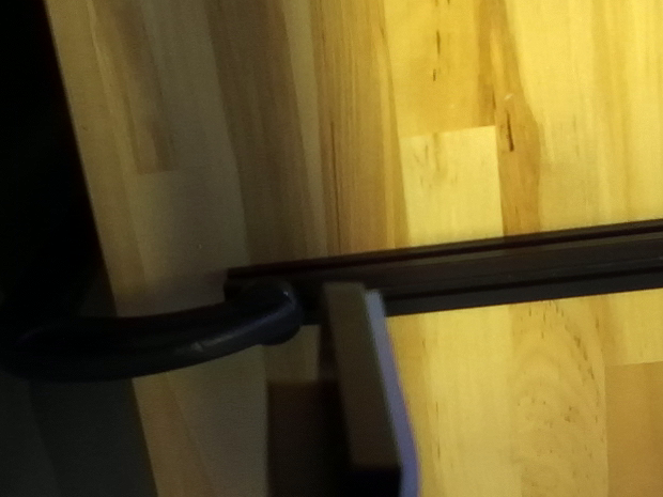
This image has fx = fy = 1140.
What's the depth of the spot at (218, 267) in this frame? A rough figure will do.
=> 44 cm
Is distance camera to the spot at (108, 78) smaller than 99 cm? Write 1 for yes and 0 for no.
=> 1
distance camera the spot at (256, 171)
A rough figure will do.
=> 42 cm
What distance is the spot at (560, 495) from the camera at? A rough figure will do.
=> 47 cm
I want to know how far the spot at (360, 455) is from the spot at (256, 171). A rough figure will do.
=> 32 cm
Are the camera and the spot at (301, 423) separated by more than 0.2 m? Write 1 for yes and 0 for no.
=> 0
